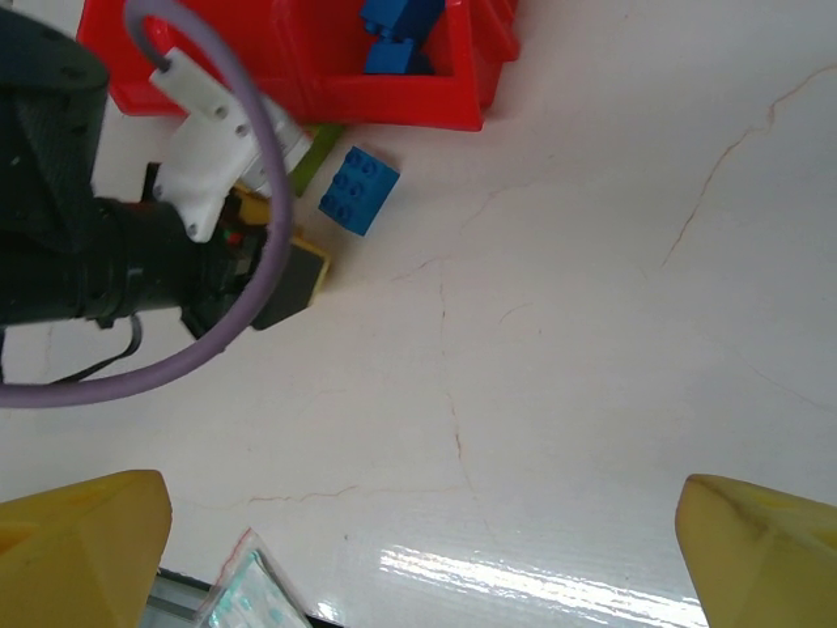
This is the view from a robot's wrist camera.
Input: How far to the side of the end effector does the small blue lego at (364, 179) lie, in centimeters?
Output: left by 3.7 centimeters
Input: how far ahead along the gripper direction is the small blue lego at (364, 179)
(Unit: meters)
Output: 0.262 meters
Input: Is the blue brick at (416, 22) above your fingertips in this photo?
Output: yes
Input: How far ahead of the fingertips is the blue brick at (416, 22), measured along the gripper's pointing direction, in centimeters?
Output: 29.3 centimeters
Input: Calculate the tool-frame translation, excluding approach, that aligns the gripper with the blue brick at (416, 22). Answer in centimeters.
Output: left by 0.4 centimeters, up by 9.1 centimeters
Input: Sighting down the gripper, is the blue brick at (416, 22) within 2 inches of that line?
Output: no
